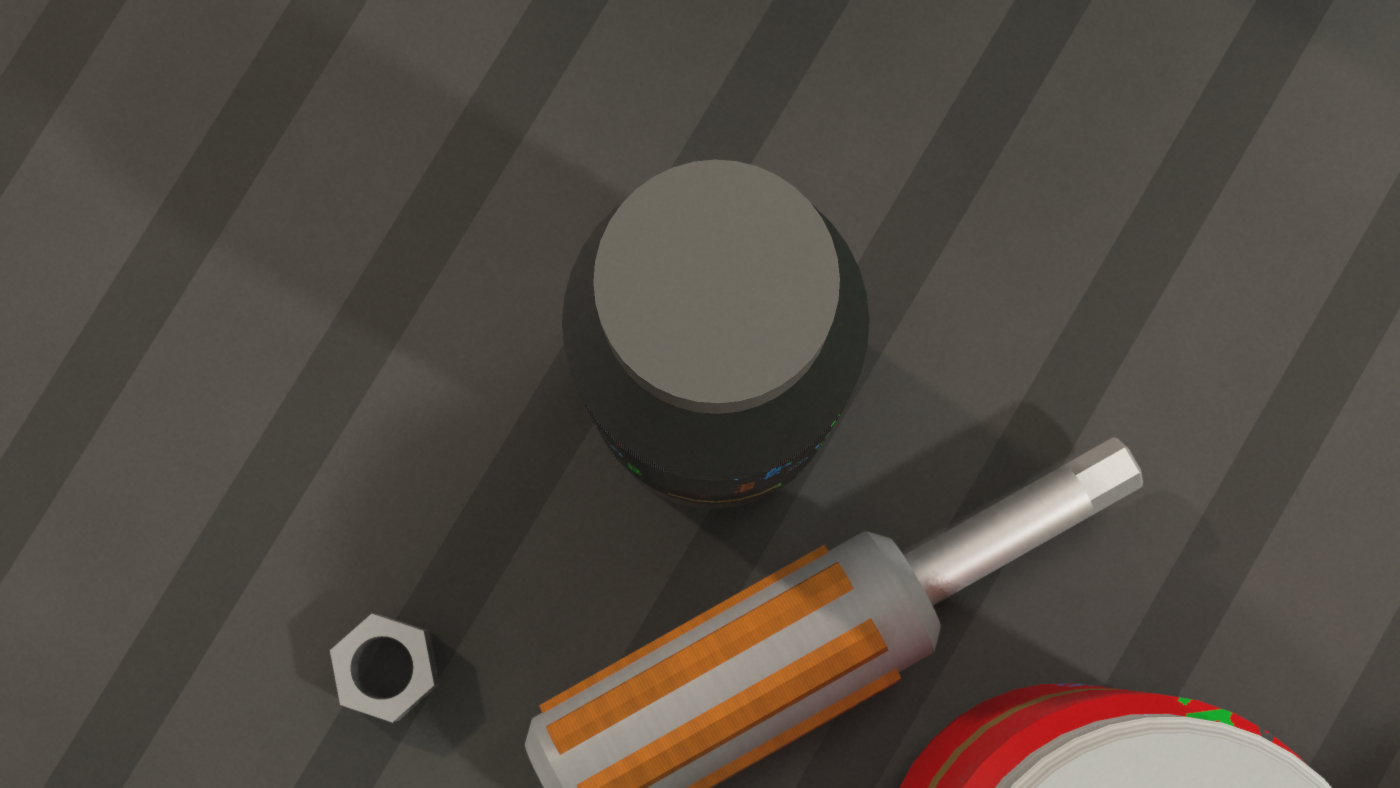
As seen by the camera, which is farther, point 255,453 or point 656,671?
point 255,453

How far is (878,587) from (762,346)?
0.100 m

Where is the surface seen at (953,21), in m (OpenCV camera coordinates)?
(0.045, -0.066, 0.397)

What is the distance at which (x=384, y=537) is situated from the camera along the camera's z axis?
0.387 metres

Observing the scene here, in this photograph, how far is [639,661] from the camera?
0.369 meters

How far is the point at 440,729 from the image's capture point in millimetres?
384

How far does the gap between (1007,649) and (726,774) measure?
0.180ft

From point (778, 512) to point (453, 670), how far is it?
62 mm

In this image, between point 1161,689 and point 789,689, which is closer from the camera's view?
point 789,689

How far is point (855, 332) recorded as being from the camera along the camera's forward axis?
30.2cm

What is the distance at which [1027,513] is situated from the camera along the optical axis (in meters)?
0.370

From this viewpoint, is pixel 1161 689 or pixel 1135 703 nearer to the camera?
pixel 1135 703

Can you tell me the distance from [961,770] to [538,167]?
0.446 ft

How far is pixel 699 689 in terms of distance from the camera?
14.21 inches

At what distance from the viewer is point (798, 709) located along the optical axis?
0.364 m

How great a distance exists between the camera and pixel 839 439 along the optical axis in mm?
389

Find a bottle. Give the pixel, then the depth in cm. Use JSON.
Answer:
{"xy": [715, 332], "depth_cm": 27.3}

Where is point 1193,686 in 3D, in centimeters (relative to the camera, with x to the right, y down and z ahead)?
(8.4, 5.0, 38.4)
